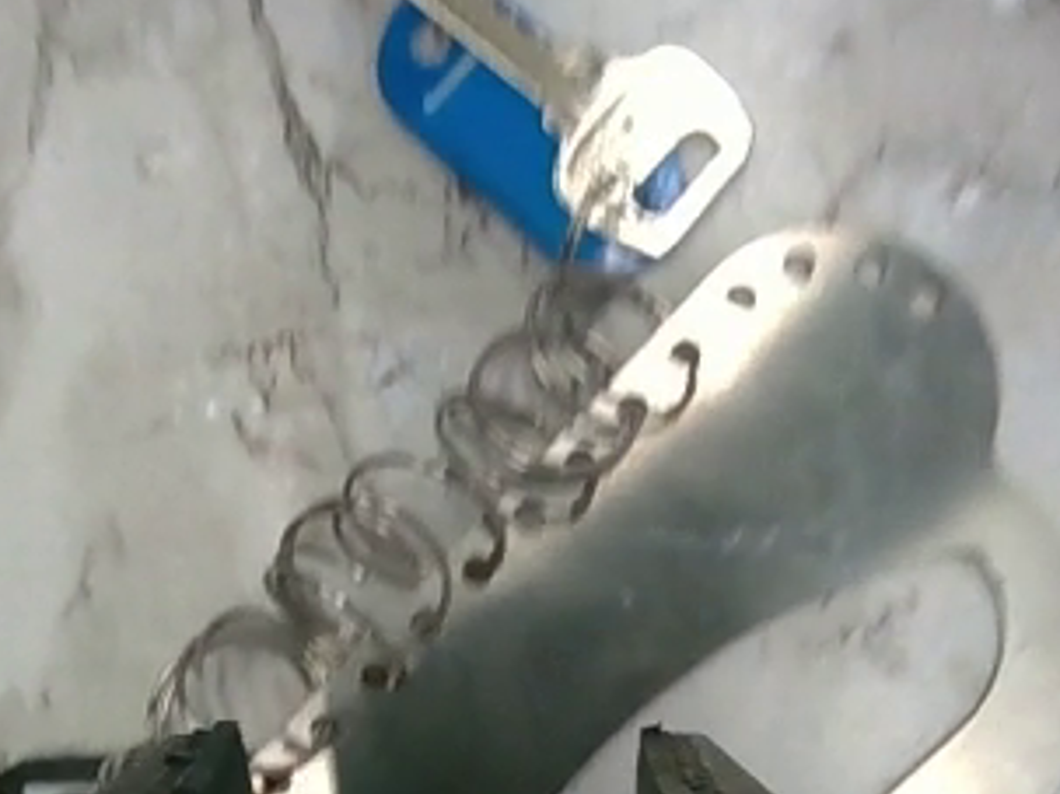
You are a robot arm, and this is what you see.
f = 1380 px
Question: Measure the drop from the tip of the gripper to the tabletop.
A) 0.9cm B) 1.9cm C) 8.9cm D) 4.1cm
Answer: D

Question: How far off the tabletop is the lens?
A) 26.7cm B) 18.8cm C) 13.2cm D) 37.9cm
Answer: B

